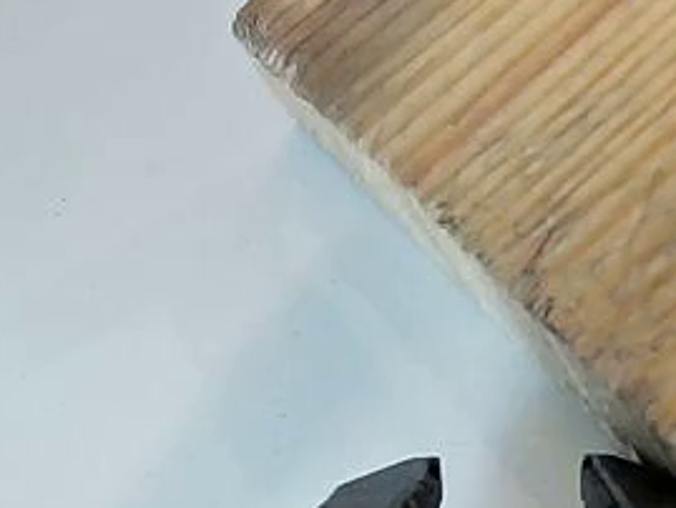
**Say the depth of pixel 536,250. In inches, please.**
3.8

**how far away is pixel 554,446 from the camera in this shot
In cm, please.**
10.4

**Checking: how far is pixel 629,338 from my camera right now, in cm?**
8.0

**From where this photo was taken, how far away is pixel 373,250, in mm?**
158

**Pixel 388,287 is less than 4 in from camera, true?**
no

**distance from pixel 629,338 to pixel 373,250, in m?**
0.082

